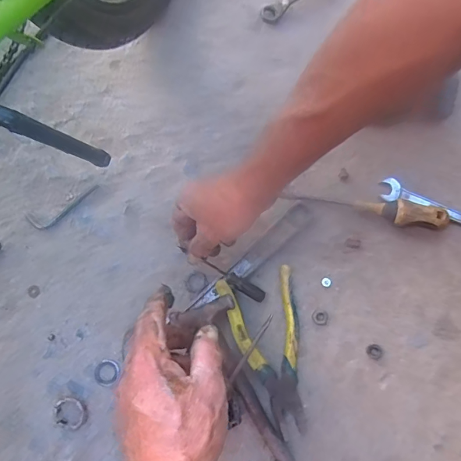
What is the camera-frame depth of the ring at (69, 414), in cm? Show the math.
Opposite edges: (53, 413), (87, 413)
True size parallel to the image plane ≈ 4.0 cm
Apparent size = 87 - 53 = 34 px
Focal length ≈ 410 px
Depth = focal length * true size / apparent size = 410 * 4.0 / 34 = 48.2 cm
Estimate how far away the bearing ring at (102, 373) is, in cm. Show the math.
Opposite edges: (107, 359), (107, 386)
True size parallel to the image plane ≈ 3.3 cm
Apparent size = 386 - 359 = 27 px
Depth = focal length * true size / apparent size = 410 * 3.3 / 27 = 50.1 cm
